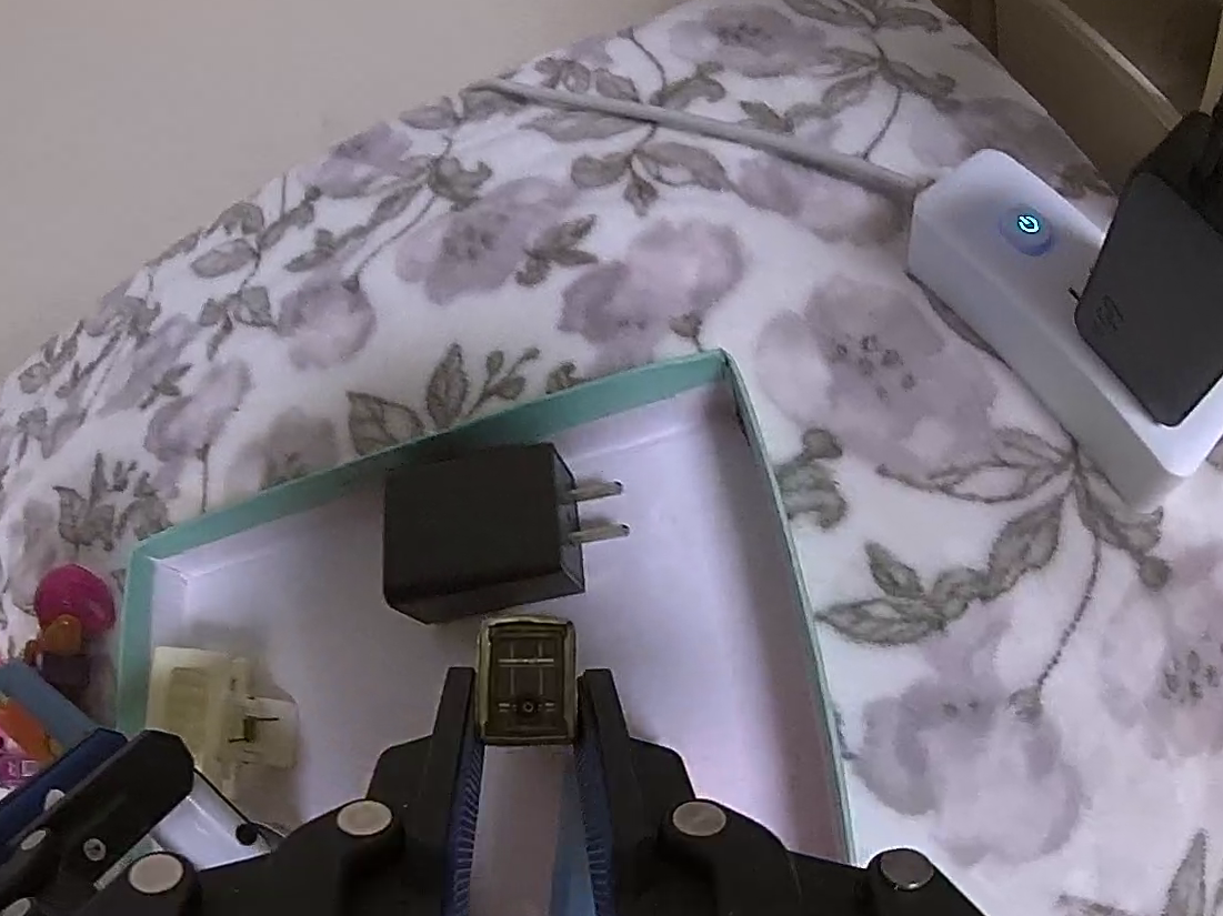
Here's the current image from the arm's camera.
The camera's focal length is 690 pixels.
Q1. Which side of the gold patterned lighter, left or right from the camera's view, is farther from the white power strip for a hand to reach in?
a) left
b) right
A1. a)

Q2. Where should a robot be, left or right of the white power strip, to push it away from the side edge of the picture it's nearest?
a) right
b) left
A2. a)

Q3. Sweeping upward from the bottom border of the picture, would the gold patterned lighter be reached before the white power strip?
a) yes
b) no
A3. a)

